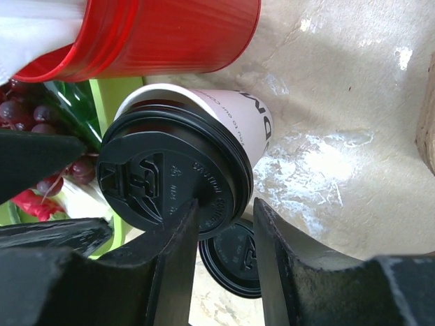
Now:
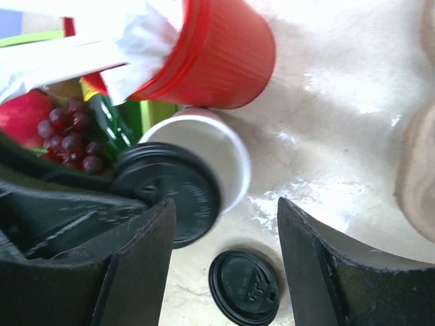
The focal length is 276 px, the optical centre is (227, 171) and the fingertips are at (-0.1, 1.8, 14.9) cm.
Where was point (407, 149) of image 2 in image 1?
out of view
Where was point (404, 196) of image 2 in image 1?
[432, 144]
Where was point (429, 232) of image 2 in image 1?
out of view
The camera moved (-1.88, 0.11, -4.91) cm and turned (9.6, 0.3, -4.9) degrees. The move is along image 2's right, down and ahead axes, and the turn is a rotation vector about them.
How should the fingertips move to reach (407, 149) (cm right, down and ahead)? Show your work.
In image 1: out of view, so can't triangulate
Estimated depth ~ 18.4 cm
Right of the camera = (x - centre x) * depth / focal length = (407 - 227) * 18.4 / 276 = 12.0 cm
Down from the camera = (y - centre y) * depth / focal length = (149 - 171) * 18.4 / 276 = -1.5 cm
Offset = (right, down, depth) - fingertips = (12.0, -1.5, 18.4) - (-0.1, 1.8, 14.9) = (12.1, -3.3, 3.5) cm
Between the fingers? no
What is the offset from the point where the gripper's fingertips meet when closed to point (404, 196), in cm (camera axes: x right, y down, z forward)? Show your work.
In image 1: (432, 144)
Lens distortion: small
With the camera's turn undone = (432, 144) rotated by (-9.6, -0.3, 4.9) degrees = (430, 208)
Shift in x = 430 - 404 = 26 px
Pixels from centre = 430 - 227 = 203 px
Depth = (focal length * move right - pixels from centre * move ahead) / shift = (276 * (-1.88) - 203 * (-4.91)) / 26 = (-518.88 - (-996.73)) / 26 = 477.85 / 26 = 18.4 cm
Right of the camera = (x - centre x) * depth / focal length = (404 - 227) * 18.4 / 276 = 11.8 cm
Down from the camera = (y - centre y) * depth / focal length = (196 - 171) * 18.4 / 276 = 1.7 cm
Offset = (right, down, depth) - fingertips = (11.8, 1.7, 18.4) - (-0.1, 1.8, 14.9) = (11.9, -0.1, 3.5) cm
Between the fingers? no
